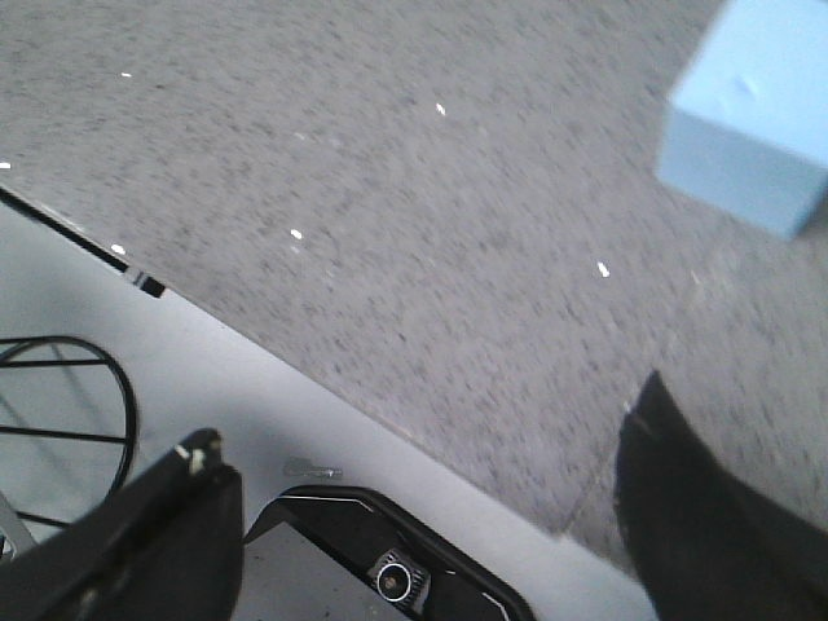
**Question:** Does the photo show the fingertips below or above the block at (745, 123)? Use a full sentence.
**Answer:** In the photo, the fingertips are below the block at (745, 123).

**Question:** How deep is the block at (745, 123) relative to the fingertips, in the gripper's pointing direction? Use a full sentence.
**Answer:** Looking down the gripper's axis, the fingertips are behind the block at (745, 123) by 14.7 cm.

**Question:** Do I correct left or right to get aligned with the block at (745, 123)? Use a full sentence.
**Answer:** Measured against the claw, the block at (745, 123) lies right.

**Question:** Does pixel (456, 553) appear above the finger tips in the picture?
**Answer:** No.

